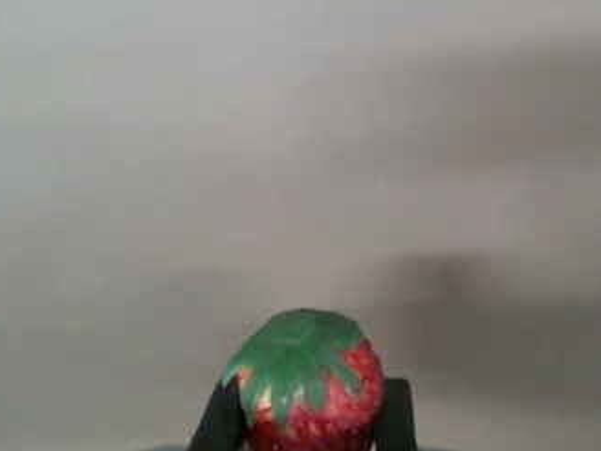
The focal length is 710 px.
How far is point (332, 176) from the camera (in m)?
0.208
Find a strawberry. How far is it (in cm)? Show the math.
Location: (308, 371)
Edge pixels: (247, 421), (379, 361)
Apparent size = sqrt((379 - 247)**2 + (421 - 361)**2) = 145 px
Physical size ~ 2.8 cm
Depth = focal length * physical size / apparent size = 710 * 2.8 / 145 = 13.7 cm
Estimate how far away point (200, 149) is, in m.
0.213
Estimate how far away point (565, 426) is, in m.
0.213
